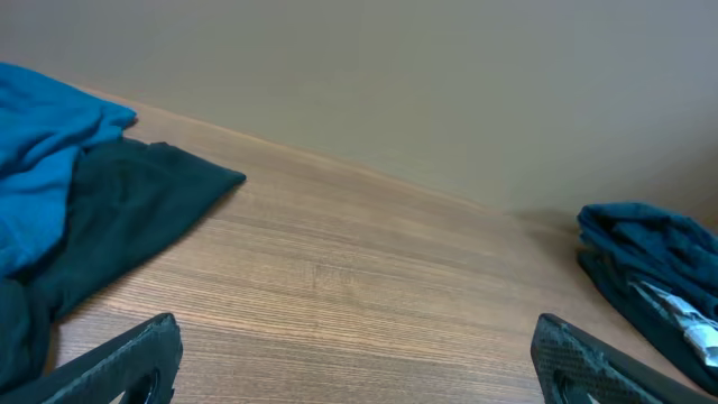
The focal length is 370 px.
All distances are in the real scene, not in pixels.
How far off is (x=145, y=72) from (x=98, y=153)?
21.1 centimetres

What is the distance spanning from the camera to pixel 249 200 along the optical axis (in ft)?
1.44

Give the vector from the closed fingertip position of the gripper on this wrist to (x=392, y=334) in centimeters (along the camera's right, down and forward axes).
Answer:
(3.1, 9.0, 24.5)

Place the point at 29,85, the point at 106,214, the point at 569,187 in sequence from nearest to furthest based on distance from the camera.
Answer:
the point at 106,214 → the point at 29,85 → the point at 569,187

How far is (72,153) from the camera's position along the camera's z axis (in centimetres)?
34.5

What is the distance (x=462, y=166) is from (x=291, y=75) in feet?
1.12

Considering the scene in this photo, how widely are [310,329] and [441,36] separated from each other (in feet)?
1.48

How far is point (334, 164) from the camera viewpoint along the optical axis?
2.025 feet

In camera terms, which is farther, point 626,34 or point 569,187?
point 569,187

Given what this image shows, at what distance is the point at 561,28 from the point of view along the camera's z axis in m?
0.55

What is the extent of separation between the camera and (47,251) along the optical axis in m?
0.26

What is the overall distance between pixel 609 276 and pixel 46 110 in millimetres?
814

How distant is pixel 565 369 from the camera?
0.08 metres

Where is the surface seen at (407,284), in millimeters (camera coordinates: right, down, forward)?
(55, 94, 416)

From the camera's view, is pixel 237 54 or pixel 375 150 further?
pixel 375 150

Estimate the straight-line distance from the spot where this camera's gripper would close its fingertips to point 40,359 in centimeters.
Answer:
21.9

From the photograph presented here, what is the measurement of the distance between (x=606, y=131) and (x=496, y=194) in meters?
0.22

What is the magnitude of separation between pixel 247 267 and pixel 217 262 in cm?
2.8

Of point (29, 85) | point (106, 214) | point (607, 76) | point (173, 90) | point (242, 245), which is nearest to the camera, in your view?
point (106, 214)

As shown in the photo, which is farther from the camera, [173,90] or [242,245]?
[173,90]

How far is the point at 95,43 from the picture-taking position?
1.624 feet

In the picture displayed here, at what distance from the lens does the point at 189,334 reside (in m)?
0.27

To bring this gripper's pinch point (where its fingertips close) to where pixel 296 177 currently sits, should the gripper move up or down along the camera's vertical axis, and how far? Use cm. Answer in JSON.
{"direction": "up", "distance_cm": 6.9}

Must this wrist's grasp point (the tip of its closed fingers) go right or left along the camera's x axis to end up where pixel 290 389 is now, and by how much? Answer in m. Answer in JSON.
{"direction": "left", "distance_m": 0.049}

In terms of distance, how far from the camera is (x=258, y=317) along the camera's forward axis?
302 mm

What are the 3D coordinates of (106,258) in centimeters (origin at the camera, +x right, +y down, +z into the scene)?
(-19.1, 4.2, 27.2)

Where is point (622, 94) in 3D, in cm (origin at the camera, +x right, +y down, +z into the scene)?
(45.4, -18.6, 62.3)
